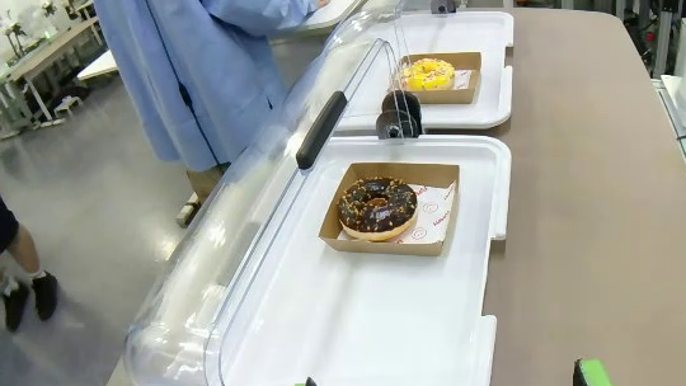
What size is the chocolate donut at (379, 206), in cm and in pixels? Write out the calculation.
Physical size ≈ 9.0 cm
Edge pixels: (338, 209), (416, 209)
Size in pixels = 416 − 338 = 78 px
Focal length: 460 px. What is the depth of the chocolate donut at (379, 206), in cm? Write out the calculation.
Distance = focal length × physical size ÷ size in pixels = 460 × 9.0 ÷ 78 = 53.1 cm
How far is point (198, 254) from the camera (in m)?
0.31
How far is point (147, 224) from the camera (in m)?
2.04
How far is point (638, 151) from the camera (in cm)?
57.7
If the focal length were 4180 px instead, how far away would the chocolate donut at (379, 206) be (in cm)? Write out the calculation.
Distance = focal length × physical size ÷ size in pixels = 4180 × 9.0 ÷ 78 = 482.3 cm
